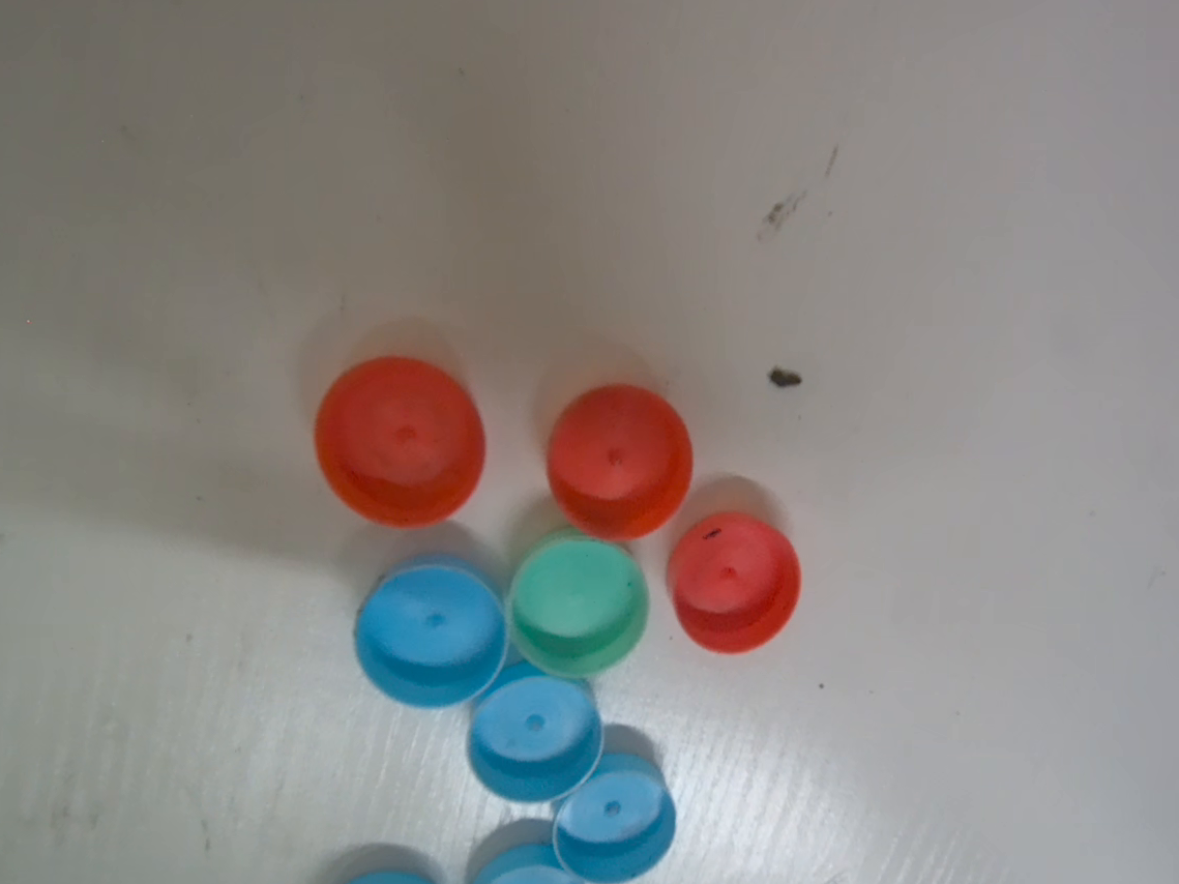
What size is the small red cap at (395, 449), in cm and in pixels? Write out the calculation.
Physical span ~ 2.6 cm
Edges: (363, 514), (436, 368)
Span in pixels = sqrt((436 - 363)**2 + (514 - 368)**2) = 163 px
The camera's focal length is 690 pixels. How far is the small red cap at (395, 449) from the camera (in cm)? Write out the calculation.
Distance = focal length * physical span / span in pixels = 690 * 2.6 / 163 = 11.0 cm
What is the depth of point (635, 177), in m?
0.117
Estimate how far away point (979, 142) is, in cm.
12.9
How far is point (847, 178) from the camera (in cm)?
12.5
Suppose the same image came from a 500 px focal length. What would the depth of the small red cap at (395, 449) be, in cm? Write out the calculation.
Distance = focal length * physical span / span in pixels = 500 * 2.6 / 163 = 8.0 cm
